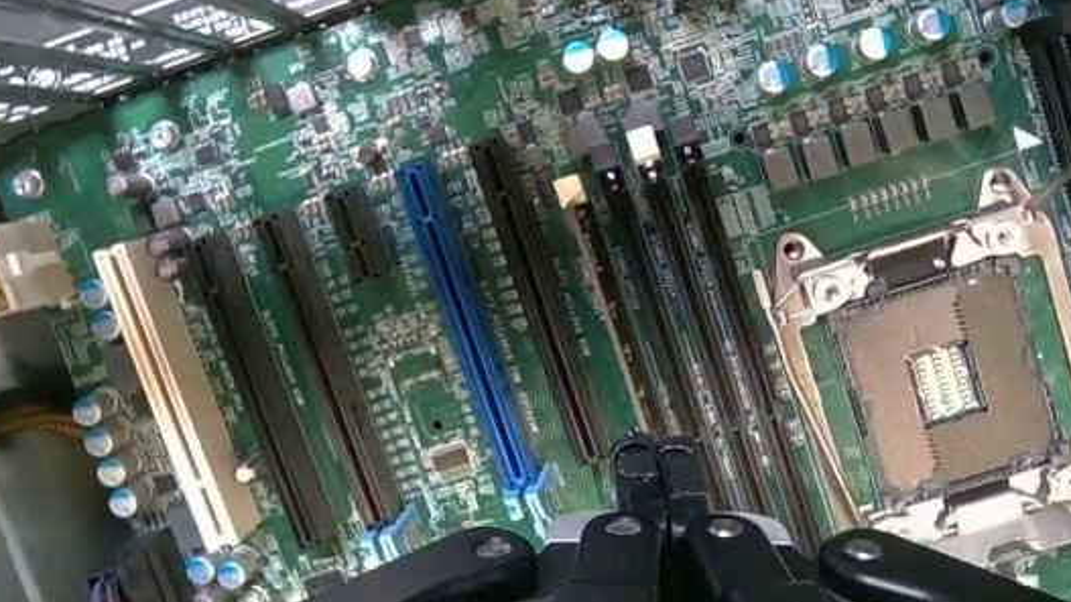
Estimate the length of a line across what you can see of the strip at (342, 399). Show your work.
Physical size ≈ 8.6 cm
Opposite edges: (275, 215), (386, 520)
Size in the image = √((386 − 275)² + (520 − 215)²) = 325 px
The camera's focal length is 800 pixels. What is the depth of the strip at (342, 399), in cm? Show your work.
Depth = focal length × physical size ÷ size in the image = 800 × 8.6 ÷ 325 = 21.2 cm
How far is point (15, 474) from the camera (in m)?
0.204
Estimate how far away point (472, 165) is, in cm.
20.5
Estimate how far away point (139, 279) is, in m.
0.205
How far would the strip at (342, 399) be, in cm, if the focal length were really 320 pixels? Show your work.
Depth = focal length × physical size ÷ size in the image = 320 × 8.6 ÷ 325 = 8.5 cm
